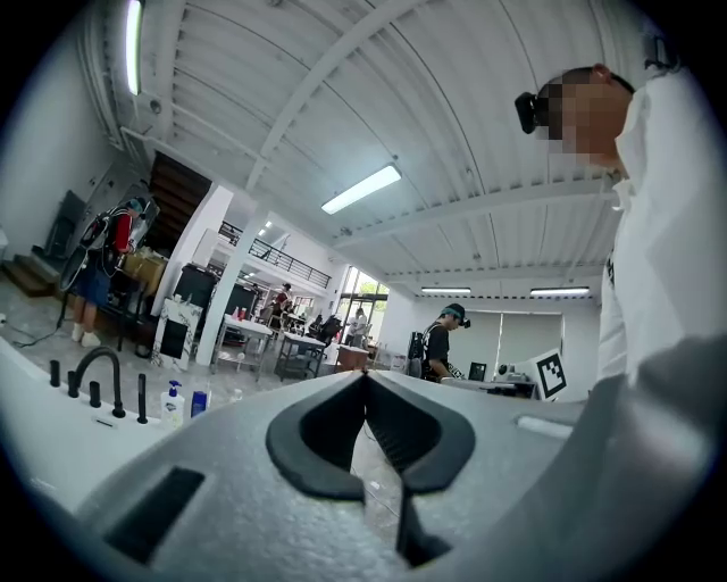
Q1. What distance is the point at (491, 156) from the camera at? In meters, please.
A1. 1.158 meters

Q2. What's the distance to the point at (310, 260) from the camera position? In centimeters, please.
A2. 593.8 centimeters

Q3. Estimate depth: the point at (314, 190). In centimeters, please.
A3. 231.7 centimeters

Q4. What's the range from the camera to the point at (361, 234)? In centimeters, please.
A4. 293.6 centimeters

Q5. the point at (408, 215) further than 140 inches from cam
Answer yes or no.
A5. no

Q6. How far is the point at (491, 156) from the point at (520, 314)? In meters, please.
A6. 4.409 meters

